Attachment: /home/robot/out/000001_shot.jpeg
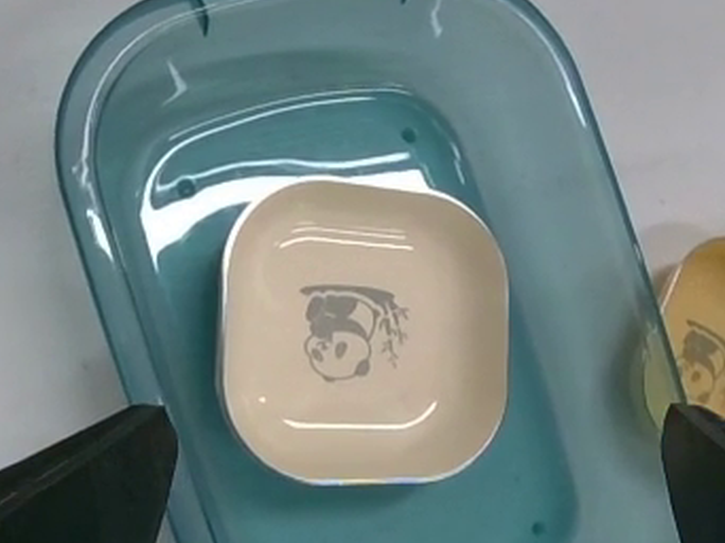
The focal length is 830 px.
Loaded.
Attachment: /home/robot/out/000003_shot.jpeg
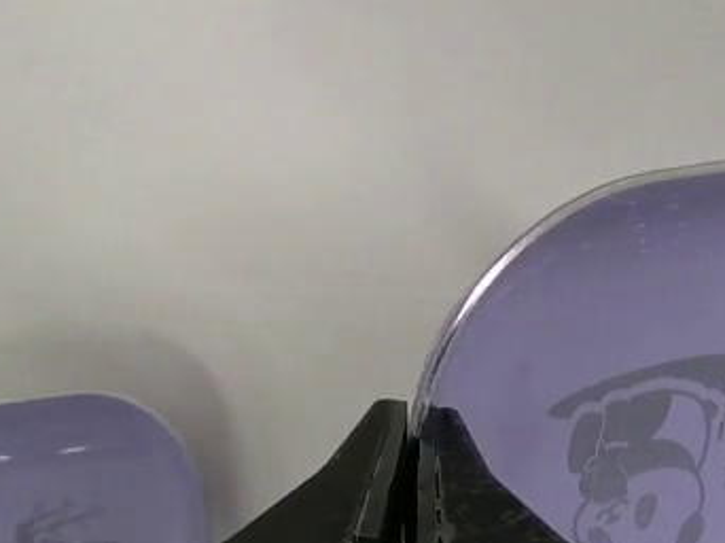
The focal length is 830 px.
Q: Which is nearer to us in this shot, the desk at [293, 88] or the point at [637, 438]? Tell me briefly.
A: The point at [637, 438], I think.
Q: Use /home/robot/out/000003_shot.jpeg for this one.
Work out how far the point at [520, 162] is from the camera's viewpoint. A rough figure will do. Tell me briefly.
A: Its depth is about 35 cm.
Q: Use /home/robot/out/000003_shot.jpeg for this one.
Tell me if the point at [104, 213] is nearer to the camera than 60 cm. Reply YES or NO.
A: YES
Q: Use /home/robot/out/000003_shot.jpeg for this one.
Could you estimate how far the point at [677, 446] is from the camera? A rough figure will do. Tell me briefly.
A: About 18 cm from the camera.
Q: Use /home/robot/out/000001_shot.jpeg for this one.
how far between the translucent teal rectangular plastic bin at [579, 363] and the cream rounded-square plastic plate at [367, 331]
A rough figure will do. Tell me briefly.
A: roughly 12 cm
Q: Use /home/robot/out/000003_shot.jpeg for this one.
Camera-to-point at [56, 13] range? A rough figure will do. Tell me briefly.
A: It's 40 cm away.
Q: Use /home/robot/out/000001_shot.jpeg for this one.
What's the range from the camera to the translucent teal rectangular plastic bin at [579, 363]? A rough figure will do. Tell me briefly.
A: 45 cm or so.
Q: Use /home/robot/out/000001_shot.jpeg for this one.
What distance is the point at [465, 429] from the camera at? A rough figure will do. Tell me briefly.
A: About 41 cm from the camera.
